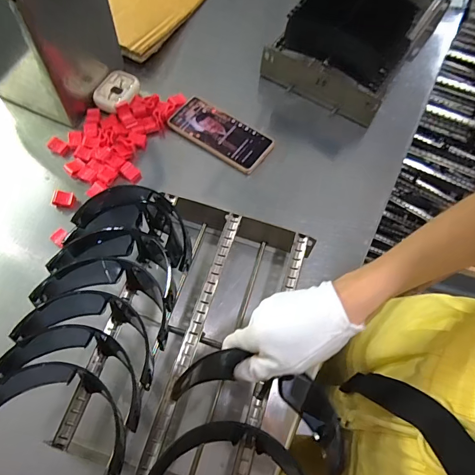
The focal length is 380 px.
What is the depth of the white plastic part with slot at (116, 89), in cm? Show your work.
Opposite edges: (99, 108), (133, 75)
Physical span across the line of sight: about 7.8 cm
Apparent span = sqrt((133 - 99)^2 + (108 - 75)^2) = 47 px
Depth = focal length * physical span / apparent span = 380 * 7.8 / 47 = 63.1 cm
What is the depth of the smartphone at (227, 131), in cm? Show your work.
Opposite edges: (177, 110), (263, 159)
Physical span across the line of sight: about 15.6 cm
Apparent span = sqrt((263 - 177)^2 + (159 - 110)^2) = 99 px
Depth = focal length * physical span / apparent span = 380 * 15.6 / 99 = 59.9 cm
